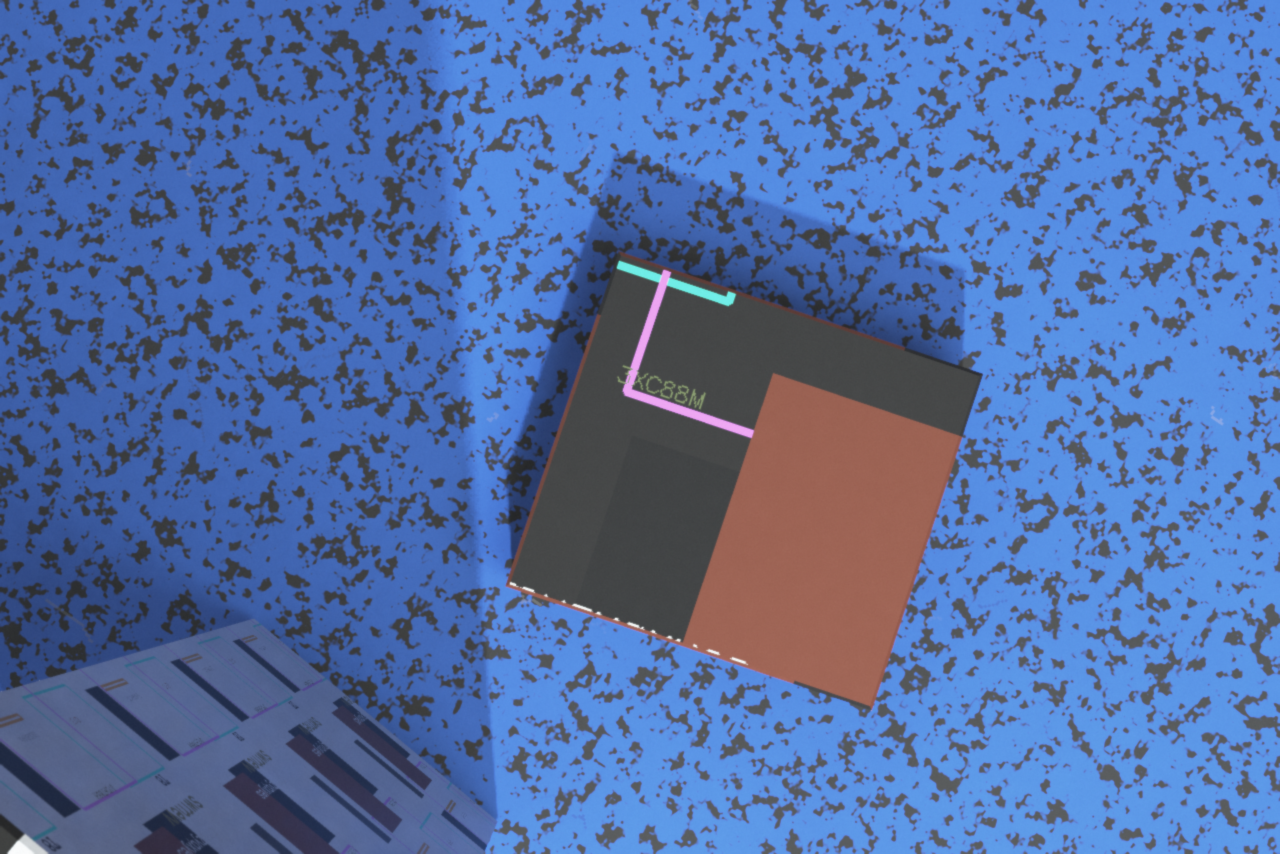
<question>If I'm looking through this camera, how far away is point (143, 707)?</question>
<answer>Somewhere near 313 millimeters.</answer>
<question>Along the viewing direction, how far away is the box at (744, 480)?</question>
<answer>419 millimeters.</answer>
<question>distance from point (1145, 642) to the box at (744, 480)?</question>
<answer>I get 100 millimeters.</answer>
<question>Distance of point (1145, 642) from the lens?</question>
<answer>The depth is 446 millimeters.</answer>
